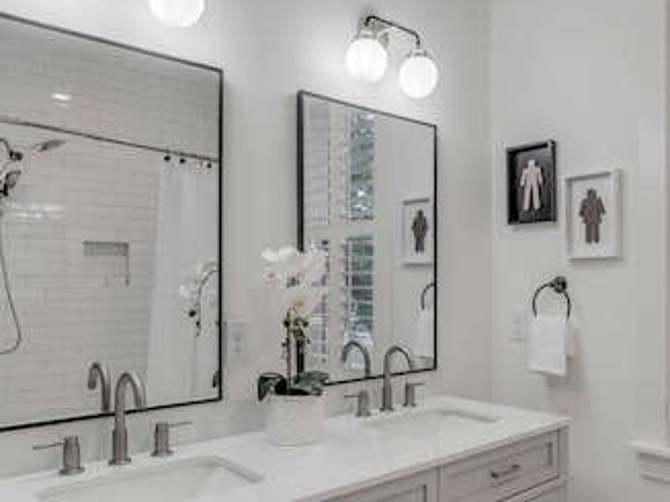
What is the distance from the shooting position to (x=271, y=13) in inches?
78.3

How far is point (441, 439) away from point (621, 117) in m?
1.29

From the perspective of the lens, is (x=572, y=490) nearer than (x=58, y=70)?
No

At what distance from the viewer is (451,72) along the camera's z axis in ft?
8.26

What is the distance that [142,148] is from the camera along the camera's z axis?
5.57 ft

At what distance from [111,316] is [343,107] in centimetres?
100

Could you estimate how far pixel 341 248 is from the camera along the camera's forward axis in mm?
2092

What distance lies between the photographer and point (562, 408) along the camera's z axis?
2.30 m

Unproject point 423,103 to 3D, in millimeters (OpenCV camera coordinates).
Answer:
(343, -554, 2404)

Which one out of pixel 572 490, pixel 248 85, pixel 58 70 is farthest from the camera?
pixel 572 490

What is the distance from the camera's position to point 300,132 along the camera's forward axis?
79.3 inches

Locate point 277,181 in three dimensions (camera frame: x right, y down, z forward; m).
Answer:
(-0.17, -0.21, 1.97)

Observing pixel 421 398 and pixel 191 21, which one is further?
pixel 421 398

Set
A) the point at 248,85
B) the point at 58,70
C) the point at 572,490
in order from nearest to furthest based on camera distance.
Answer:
the point at 58,70, the point at 248,85, the point at 572,490

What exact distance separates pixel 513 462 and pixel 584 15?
1614 millimetres

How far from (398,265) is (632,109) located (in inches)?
38.1

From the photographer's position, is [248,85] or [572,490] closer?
[248,85]

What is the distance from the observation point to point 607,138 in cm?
219

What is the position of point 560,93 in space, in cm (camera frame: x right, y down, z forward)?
(86, -59, 235)

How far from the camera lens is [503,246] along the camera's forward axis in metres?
2.55

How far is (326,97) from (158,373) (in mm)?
1015

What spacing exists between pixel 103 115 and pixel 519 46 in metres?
1.65

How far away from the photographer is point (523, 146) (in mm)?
2445
